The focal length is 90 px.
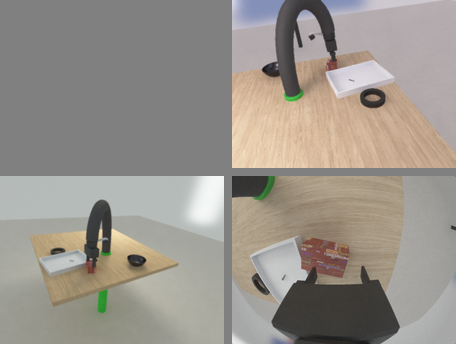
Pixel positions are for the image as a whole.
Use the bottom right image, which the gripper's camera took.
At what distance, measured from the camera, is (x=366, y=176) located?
0.404ft

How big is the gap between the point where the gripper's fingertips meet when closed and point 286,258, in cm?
16.3

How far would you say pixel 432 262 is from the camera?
1.018 meters

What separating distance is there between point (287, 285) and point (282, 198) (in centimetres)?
27.6

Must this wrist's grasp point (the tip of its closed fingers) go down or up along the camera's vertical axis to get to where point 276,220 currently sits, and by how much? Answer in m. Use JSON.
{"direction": "up", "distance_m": 0.124}

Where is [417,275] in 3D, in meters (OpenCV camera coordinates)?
(1.289, 0.274, 1.126)

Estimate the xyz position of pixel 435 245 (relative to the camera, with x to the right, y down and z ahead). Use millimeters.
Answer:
(1537, -251, 864)

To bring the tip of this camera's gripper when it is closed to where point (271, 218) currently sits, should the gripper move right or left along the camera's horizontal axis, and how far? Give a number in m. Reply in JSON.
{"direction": "left", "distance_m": 0.182}

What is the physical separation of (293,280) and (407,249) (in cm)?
119.4

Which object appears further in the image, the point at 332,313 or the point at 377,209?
the point at 377,209

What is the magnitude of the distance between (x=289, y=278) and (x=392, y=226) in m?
0.332

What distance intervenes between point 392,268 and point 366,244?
0.117m

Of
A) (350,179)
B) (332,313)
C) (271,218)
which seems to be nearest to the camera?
(332,313)

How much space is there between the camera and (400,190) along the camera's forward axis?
0.132 meters

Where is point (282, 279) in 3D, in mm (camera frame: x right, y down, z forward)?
(-206, 63, 233)

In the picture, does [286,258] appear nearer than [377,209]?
No

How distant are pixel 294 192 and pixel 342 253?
0.182 m

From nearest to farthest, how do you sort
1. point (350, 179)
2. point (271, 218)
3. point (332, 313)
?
1. point (332, 313)
2. point (350, 179)
3. point (271, 218)

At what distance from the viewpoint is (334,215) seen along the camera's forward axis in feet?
0.547

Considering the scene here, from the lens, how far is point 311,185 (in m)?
0.131

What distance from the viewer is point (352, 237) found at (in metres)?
0.191

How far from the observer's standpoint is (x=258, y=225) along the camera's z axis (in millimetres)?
156

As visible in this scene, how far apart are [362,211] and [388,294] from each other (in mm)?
1492

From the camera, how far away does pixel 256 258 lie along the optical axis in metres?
0.195

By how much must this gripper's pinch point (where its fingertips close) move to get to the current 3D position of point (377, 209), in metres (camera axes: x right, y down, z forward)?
(0.084, -0.135, 0.003)

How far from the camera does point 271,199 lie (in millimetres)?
130

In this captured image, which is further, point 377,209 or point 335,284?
point 335,284
